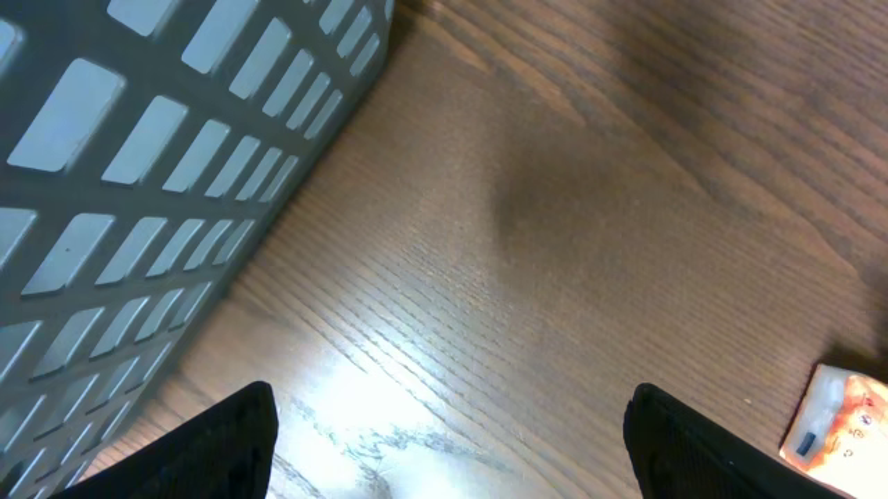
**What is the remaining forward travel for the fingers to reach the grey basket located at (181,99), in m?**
0.054

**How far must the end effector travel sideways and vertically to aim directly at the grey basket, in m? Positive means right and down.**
(-0.070, -0.056)

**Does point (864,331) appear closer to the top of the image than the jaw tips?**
yes

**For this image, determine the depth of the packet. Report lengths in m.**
0.217

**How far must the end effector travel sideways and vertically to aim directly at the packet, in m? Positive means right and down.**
(0.190, 0.110)

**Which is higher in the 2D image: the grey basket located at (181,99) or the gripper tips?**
the grey basket located at (181,99)

